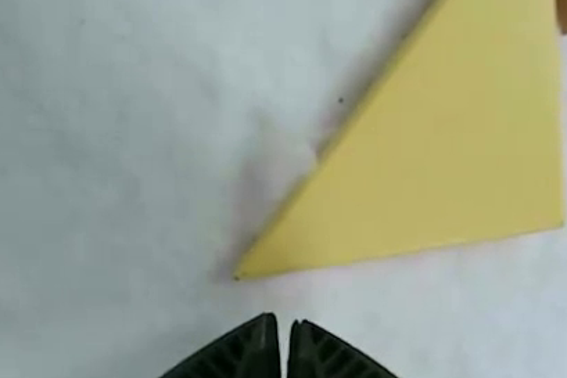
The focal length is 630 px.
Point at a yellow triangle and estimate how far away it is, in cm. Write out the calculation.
Position in the image: (444, 158)
Endpoints: (373, 89), (556, 225)
Apparent span = sqrt((556 - 373)**2 + (225 - 89)**2) = 228 px
True span ~ 5.2 cm
Distance from the camera = focal length * true span / apparent span = 630 * 5.2 / 228 = 14.4 cm
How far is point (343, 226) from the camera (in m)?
0.140
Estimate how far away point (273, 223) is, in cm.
14.1
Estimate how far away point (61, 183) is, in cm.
13.6
